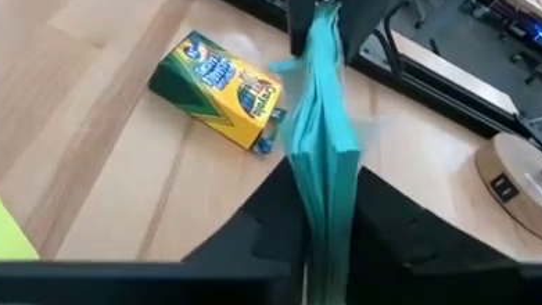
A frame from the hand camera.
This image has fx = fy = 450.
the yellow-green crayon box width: 4 inches.
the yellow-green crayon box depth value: 14 inches.
